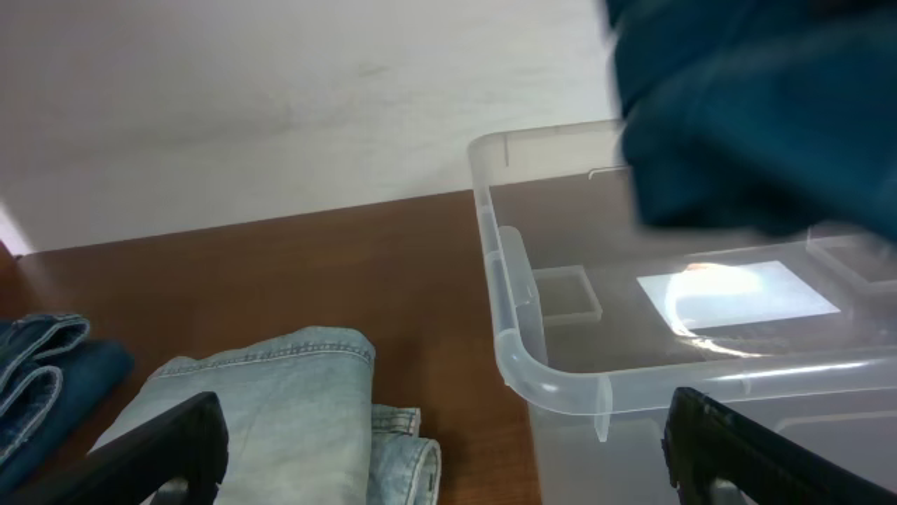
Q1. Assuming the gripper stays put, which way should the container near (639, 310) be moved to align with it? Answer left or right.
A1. left

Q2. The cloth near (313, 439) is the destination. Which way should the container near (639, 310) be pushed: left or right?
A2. left

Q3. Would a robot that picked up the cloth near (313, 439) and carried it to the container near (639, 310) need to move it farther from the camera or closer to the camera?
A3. farther

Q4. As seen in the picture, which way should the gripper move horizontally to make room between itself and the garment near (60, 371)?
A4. right

